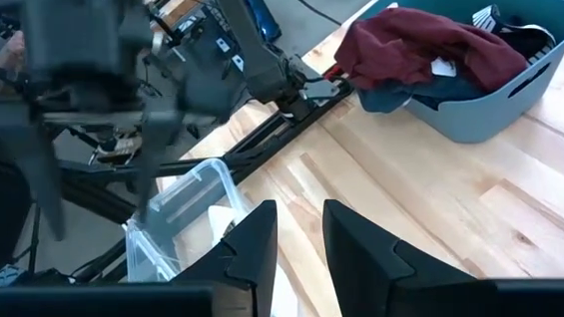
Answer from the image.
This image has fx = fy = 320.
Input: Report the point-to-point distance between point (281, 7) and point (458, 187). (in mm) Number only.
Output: 2490
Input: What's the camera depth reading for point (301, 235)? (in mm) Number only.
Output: 523
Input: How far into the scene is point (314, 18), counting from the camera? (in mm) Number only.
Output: 2283
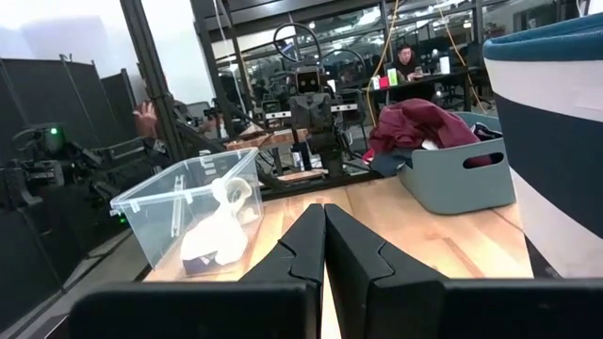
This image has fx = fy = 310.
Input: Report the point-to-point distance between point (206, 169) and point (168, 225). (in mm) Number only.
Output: 239
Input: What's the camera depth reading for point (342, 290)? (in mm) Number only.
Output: 78
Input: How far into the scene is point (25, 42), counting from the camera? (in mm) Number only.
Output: 2816
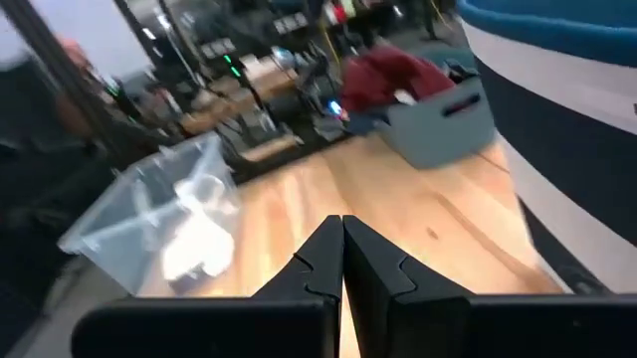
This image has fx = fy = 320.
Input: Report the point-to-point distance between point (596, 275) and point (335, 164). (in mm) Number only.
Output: 483
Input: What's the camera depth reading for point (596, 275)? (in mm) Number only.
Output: 198
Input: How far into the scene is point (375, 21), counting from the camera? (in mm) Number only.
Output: 4366
